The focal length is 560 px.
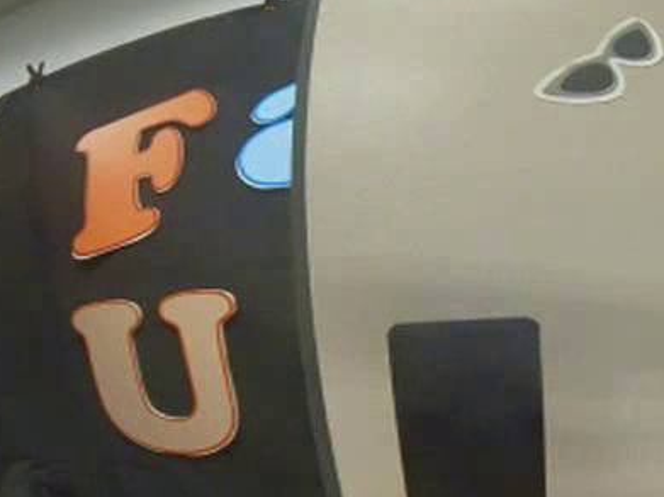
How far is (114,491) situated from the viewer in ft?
2.777

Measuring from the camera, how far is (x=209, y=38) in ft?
3.172

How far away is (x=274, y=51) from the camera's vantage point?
0.928 meters

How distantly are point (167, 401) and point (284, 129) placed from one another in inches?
20.20

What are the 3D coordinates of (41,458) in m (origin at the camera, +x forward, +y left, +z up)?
(0.881, 0.579, -0.392)

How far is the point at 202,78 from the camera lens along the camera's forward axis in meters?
0.941

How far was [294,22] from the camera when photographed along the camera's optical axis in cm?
94.5

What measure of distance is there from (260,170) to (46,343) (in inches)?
20.41

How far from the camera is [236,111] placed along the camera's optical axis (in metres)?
0.906

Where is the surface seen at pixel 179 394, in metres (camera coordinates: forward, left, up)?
(0.824, 0.248, -0.243)

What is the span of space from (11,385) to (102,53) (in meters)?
0.761

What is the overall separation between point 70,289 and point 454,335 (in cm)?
94.8

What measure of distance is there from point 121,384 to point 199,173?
0.402 m

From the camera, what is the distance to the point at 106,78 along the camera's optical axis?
3.329 feet

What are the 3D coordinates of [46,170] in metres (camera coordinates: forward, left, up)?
(0.995, 0.574, 0.208)

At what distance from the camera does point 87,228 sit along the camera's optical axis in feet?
3.054

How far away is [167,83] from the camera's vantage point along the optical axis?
0.961 metres

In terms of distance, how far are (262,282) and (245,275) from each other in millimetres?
30
